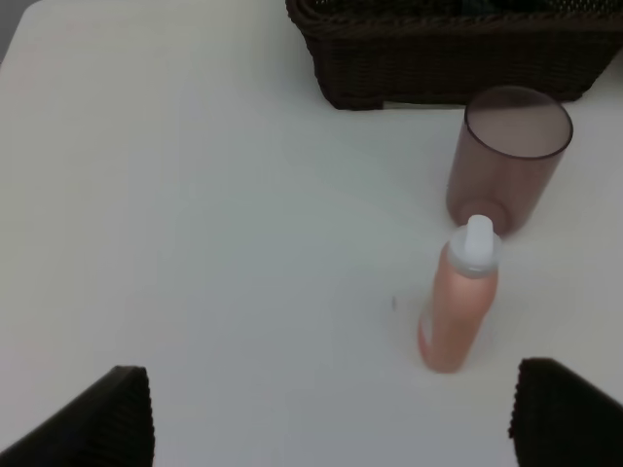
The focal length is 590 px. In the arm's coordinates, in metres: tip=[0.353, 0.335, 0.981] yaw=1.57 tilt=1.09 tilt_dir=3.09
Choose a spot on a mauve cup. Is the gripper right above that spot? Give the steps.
Mauve cup: at (508, 155)
Where the gripper would land: below the picture
Error right in the picture ≈ 0.133 m
Error up in the picture ≈ 0.219 m
Picture right, in the arm's axes = (cos(yaw), sin(yaw)) = (cos(1.57), sin(1.57)) = (0.001, 1.000)
Picture up, in the arm's axes = (-sin(yaw), cos(yaw)) = (-1.000, 0.001)
Move = error right × picture right + error up × picture up = 0.133 × (0.001, 1.000) + 0.219 × (-1.000, 0.001) = (-0.219, 0.133) m
New position = tip + move = (0.353, 0.335) + (-0.219, 0.133) = (0.134, 0.468) m
Distance to move = √((-0.219)² + 0.133²) = 0.256 m
Lined up (within 0.02 m)? 0.256 ≥ 0.02, so no
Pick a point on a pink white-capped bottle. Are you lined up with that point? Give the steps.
Pink white-capped bottle: at (458, 311)
Where the gripper would land: below the picture
Error right in the picture ≈ 0.093 m
Error up in the picture ≈ 0.121 m
Picture right, in the arm's axes = (cos(yaw), sin(yaw)) = (cos(1.57), sin(1.57)) = (0.001, 1.000)
Picture up, in the arm's axes = (-sin(yaw), cos(yaw)) = (-1.000, 0.001)
Move = error right × picture right + error up × picture up = 0.093 × (0.001, 1.000) + 0.121 × (-1.000, 0.001) = (-0.121, 0.093) m
New position = tip + move = (0.353, 0.335) + (-0.121, 0.093) = (0.232, 0.428) m
Distance to move = √((-0.121)² + 0.093²) = 0.153 m
Lined up (within 0.02 m)? 0.153 ≥ 0.02, so no
